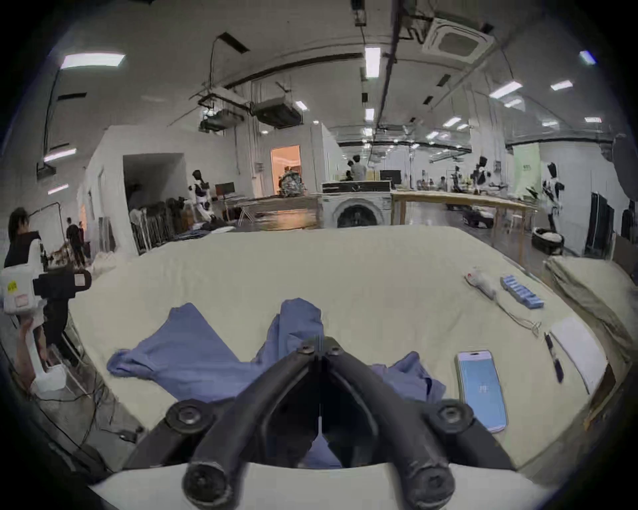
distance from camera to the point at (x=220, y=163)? 5205 millimeters or so.
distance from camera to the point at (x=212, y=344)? 315 millimeters or so.
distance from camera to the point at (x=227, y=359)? 284 millimeters or so.
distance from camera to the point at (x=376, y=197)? 1485 millimeters or so.
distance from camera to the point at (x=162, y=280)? 578 millimeters or so.
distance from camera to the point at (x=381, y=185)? 1458 millimeters or so.
